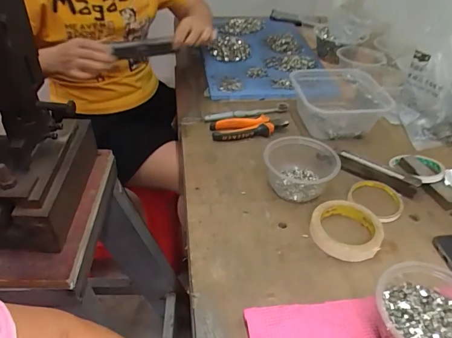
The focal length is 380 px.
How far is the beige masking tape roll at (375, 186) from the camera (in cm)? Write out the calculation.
Edges: (353, 184), (400, 215)
Actual span across the line of sight ≈ 9.0 cm
Apparent span = √((400 - 353)² + (215 - 184)²) = 56 px
Distance = focal length × actual span / apparent span = 380 × 9.0 / 56 = 61.1 cm
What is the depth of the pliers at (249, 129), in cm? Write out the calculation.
Edges: (210, 130), (288, 122)
Actual span across the line of sight ≈ 15.1 cm
Apparent span = √((288 - 210)² + (130 - 122)²) = 78 px
Distance = focal length × actual span / apparent span = 380 × 15.1 / 78 = 73.6 cm
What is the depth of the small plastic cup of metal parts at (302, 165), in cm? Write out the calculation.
Edges: (264, 162), (341, 162)
Actual span across the line of sight ≈ 12.3 cm
Apparent span = 341 - 264 = 77 px
Distance = focal length × actual span / apparent span = 380 × 12.3 / 77 = 60.7 cm
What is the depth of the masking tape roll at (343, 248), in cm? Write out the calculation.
Edges: (309, 231), (384, 231)
Actual span across the line of sight ≈ 10.6 cm
Apparent span = 384 - 309 = 75 px
Distance = focal length × actual span / apparent span = 380 × 10.6 / 75 = 53.7 cm
